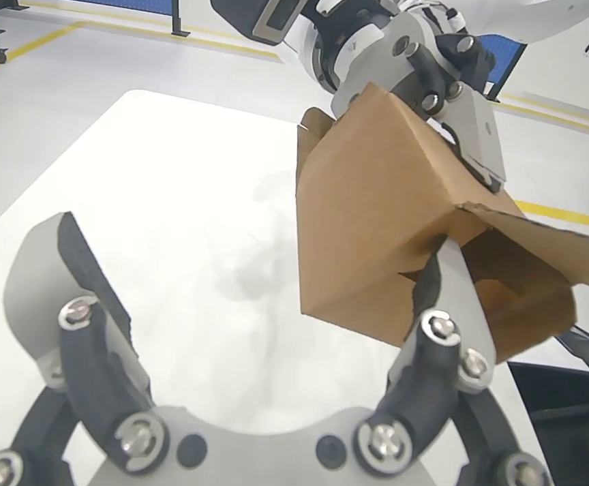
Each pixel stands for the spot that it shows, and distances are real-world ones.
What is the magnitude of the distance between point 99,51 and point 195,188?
2.487m

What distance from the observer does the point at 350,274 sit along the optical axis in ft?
0.427

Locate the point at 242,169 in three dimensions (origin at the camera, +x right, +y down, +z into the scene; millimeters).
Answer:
(-82, -116, 507)

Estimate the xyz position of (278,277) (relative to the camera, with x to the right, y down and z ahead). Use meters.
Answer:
(-0.019, 0.040, 0.384)

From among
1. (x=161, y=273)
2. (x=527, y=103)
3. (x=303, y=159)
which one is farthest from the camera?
(x=527, y=103)

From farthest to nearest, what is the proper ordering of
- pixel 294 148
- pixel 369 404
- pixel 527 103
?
pixel 527 103 → pixel 294 148 → pixel 369 404

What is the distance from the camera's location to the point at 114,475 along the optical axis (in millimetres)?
52

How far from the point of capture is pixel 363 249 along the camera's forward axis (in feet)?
0.420

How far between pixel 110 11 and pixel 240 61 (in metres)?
1.339

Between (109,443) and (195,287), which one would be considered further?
(195,287)

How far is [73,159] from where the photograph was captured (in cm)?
42.8

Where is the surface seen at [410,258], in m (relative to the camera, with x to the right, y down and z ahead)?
(0.041, 0.005, 0.120)

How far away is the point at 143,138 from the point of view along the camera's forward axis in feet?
1.644

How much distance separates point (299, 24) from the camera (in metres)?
0.237

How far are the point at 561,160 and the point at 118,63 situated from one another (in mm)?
3227

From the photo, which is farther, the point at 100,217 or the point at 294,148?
the point at 294,148

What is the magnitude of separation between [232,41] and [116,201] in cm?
292.3

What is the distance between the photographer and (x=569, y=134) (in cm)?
276.0

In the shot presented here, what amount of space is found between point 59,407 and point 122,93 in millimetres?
2197

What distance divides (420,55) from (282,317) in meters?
0.267

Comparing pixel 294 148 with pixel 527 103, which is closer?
pixel 294 148

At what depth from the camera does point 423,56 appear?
15.6cm

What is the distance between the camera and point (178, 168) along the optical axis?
472mm
